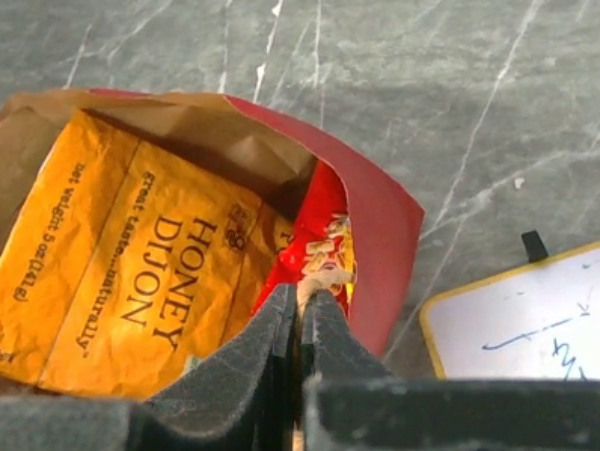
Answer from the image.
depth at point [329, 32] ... 59.4 centimetres
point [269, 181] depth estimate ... 46.2 centimetres
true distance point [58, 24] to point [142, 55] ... 12.7 centimetres
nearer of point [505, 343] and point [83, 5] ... Point [505, 343]
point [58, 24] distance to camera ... 69.3 centimetres
